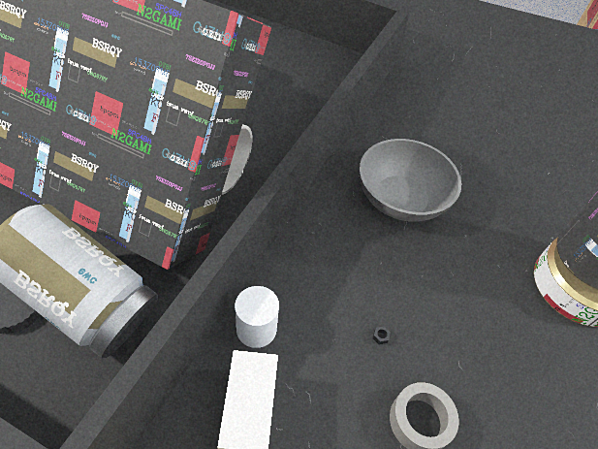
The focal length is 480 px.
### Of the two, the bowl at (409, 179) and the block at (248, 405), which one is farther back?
The bowl

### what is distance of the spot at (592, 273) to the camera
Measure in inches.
Approximately 15.9 inches

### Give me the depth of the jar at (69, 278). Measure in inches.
Approximately 13.2 inches

